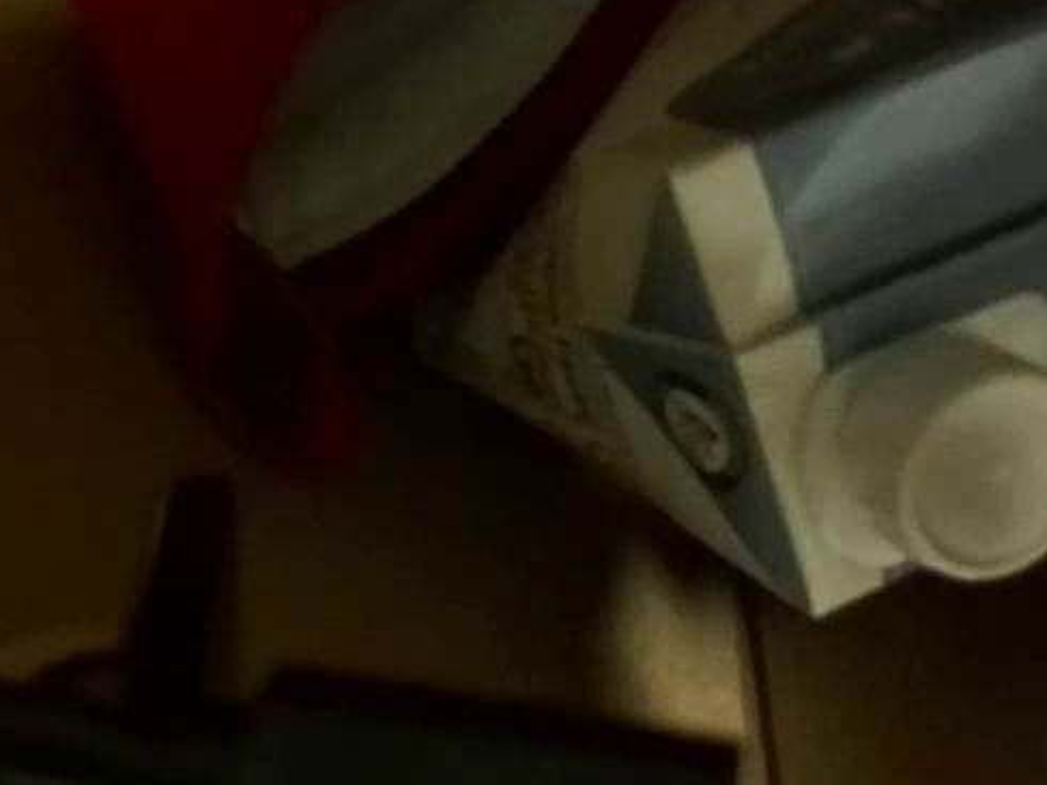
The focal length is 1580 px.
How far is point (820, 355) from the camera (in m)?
0.189
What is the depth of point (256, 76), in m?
0.238
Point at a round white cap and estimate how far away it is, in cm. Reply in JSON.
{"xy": [947, 461], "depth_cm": 17.8}
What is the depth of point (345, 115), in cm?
26.7
